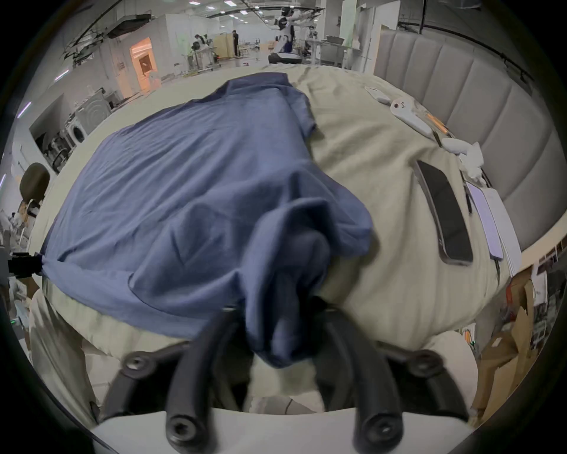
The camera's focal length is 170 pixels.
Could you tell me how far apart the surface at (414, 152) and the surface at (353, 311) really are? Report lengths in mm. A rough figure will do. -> approximately 282 millimeters
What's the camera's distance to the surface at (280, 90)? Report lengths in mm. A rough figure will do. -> approximately 289 millimeters
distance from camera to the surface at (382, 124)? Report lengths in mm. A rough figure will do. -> approximately 256 millimeters
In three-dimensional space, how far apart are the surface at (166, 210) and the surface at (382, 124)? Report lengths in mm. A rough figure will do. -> approximately 387 millimeters
